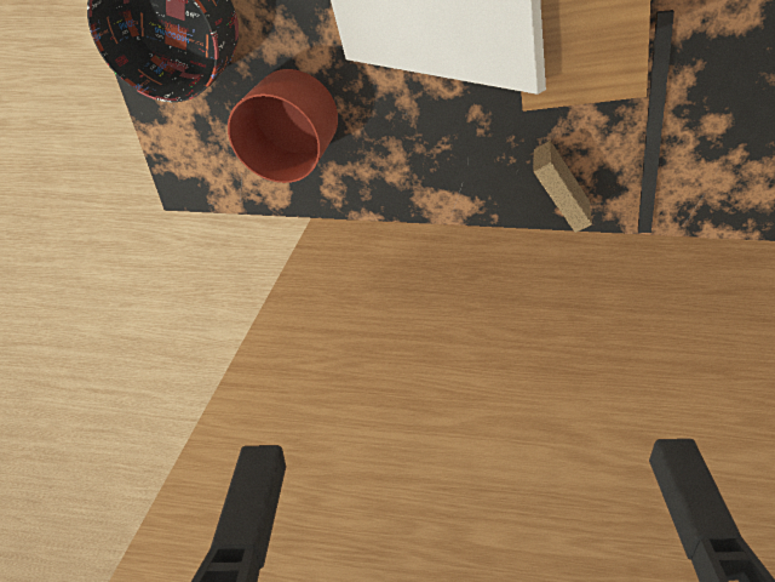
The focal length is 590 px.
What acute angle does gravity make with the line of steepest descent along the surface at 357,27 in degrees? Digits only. 50
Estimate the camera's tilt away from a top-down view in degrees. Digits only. 41
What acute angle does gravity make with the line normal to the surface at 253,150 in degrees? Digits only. 90
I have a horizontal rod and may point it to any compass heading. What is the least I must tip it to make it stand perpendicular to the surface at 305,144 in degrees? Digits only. 90
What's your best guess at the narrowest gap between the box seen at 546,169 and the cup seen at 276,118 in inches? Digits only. 7.4
